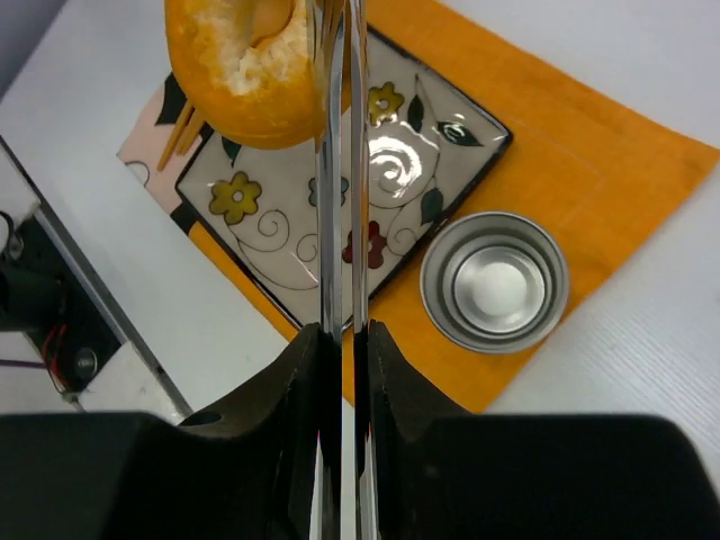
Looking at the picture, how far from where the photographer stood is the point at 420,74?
1.086 ft

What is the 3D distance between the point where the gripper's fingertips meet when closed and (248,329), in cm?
25.2

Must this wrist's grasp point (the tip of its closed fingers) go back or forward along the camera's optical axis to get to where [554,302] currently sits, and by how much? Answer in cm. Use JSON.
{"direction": "forward", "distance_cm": 10.5}

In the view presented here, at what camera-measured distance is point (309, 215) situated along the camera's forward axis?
359 millimetres

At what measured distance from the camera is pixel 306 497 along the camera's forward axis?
0.09m

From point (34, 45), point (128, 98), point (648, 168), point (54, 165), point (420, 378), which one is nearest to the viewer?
point (420, 378)

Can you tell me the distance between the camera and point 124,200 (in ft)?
1.46

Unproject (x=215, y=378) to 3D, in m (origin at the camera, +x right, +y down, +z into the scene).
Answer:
(-0.129, 0.092, 0.389)

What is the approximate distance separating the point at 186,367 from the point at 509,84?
0.35 metres

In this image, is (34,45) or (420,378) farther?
(34,45)

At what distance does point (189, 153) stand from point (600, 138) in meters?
0.35

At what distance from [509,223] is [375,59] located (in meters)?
0.18

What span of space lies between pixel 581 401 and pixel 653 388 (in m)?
0.04

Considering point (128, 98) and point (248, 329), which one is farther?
point (128, 98)

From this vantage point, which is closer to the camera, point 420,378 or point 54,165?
point 420,378

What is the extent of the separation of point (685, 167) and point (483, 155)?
0.404 feet

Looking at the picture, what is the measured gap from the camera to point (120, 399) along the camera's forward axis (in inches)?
16.61

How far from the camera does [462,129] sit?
316mm

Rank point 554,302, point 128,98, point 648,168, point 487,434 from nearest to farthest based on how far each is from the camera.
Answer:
point 487,434
point 554,302
point 648,168
point 128,98

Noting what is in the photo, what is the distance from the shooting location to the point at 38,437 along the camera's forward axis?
0.108 feet

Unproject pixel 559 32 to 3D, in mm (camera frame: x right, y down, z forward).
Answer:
(141, -172, 314)

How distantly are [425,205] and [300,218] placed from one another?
0.340 feet

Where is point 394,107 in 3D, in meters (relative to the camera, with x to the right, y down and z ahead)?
(0.025, -0.127, 0.339)

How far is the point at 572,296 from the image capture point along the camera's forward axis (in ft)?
0.96

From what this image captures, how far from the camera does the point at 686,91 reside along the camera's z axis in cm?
28.4

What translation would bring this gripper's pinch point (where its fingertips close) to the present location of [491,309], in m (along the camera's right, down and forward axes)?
(0.096, 0.007, 0.163)

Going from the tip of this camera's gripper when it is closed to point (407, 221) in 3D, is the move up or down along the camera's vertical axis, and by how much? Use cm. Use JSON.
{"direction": "up", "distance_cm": 5.7}
